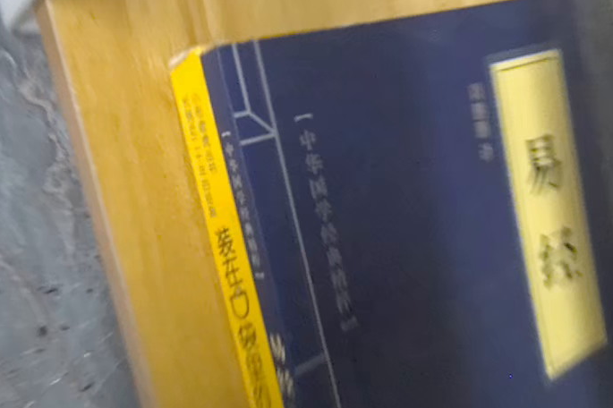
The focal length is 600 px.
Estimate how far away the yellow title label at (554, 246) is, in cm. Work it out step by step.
Real size ≈ 9.2 cm
Opposite edges: (524, 56), (574, 364)
Size in the image = √((574 - 524)² + (364 - 56)²) = 312 px
Distance from the camera = focal length × real size / size in the image = 600 × 9.2 / 312 = 17.7 cm
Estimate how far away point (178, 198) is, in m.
0.145
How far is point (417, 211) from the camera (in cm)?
15.6
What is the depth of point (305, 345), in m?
0.136
